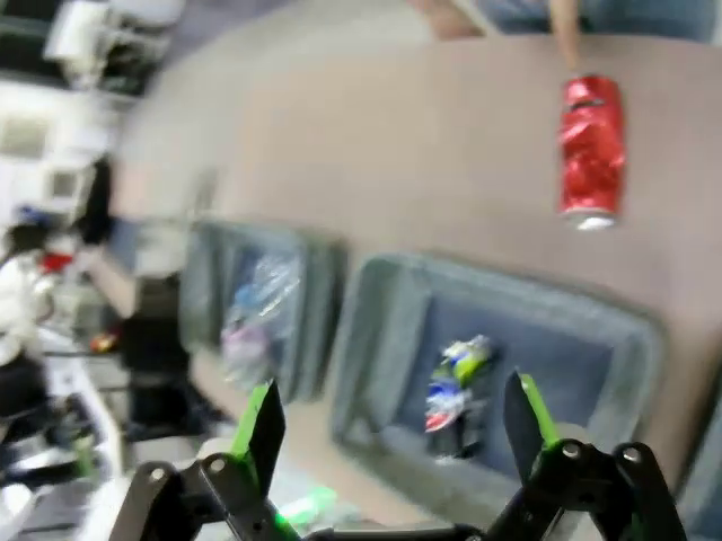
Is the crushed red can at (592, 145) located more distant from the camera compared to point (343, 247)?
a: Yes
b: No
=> b
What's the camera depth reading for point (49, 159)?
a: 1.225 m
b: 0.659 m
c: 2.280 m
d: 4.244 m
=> d
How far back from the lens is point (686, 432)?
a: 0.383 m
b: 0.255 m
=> b
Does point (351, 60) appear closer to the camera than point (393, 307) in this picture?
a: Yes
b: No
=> b
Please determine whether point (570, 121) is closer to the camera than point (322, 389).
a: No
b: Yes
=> b
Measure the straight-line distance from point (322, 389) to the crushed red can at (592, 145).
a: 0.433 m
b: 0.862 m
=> a
